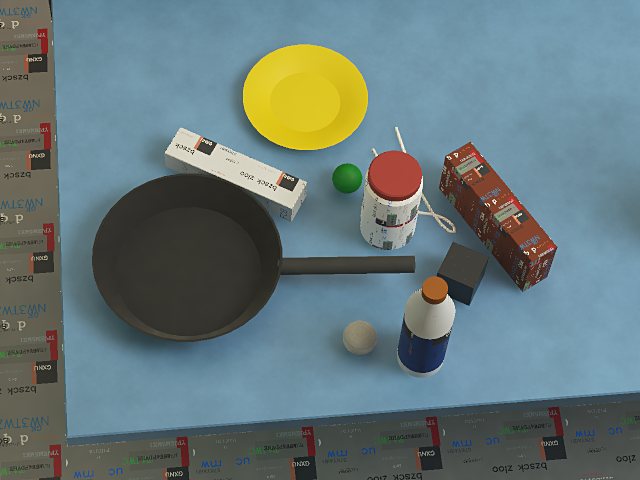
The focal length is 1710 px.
The jar at (391, 200) has a depth from the camera of two hundred eleven centimetres.
The camera sees the pan at (200, 258) at a depth of two hundred twenty-one centimetres.
Out of the point at (29, 286) and the point at (614, 117), closest to the camera is the point at (614, 117).
